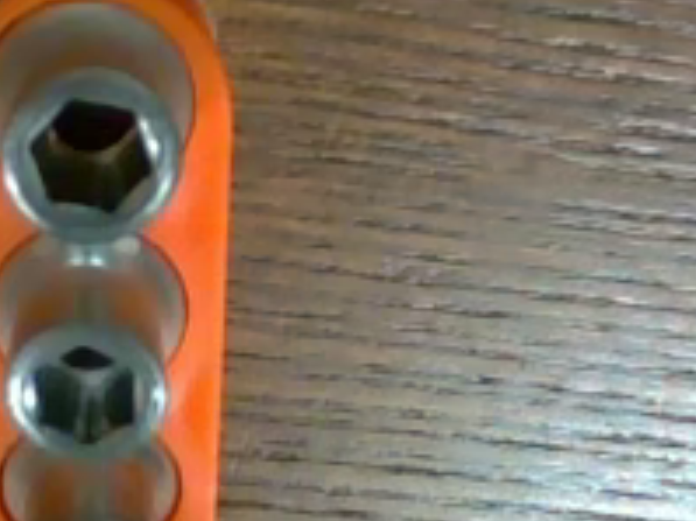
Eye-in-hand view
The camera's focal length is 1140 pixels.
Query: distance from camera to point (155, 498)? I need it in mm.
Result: 74 millimeters
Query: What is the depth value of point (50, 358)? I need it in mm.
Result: 66 millimeters
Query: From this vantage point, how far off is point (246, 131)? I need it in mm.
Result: 76 millimeters
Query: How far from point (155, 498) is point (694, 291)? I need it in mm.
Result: 41 millimeters
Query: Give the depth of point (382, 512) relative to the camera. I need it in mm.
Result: 90 millimeters
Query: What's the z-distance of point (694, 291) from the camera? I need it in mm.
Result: 87 millimeters
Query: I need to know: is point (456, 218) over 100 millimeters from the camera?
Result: no
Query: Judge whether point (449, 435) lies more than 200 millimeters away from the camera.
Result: no
